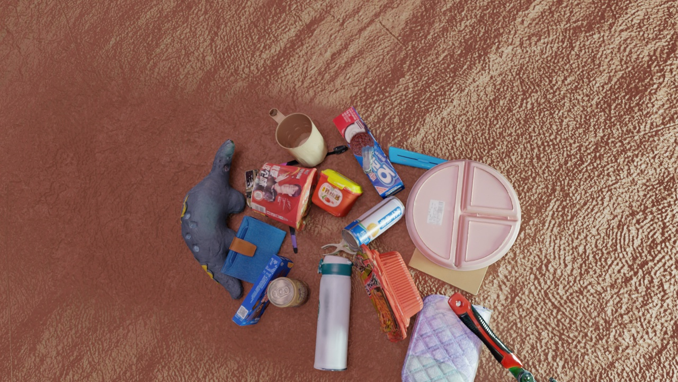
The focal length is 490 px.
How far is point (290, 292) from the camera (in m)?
0.962
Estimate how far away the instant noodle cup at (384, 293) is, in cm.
93.5
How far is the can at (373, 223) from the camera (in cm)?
99.1
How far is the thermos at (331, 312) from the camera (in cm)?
99.0
